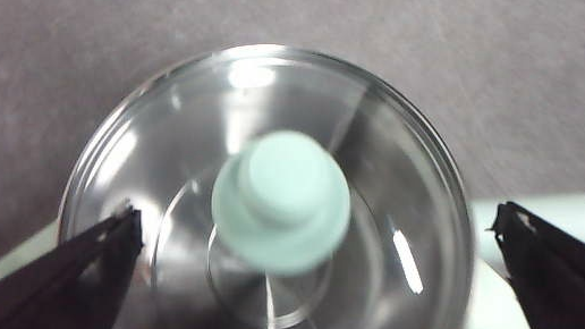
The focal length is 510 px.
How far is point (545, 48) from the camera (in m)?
0.462
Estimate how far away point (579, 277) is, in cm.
8.8
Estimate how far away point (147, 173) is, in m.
0.210
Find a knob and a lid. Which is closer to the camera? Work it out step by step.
Knob: at (280, 200), depth ≈ 16.5 cm
Lid: at (403, 166), depth ≈ 23.0 cm
Comparison: 16.5 < 23.0
Answer: knob
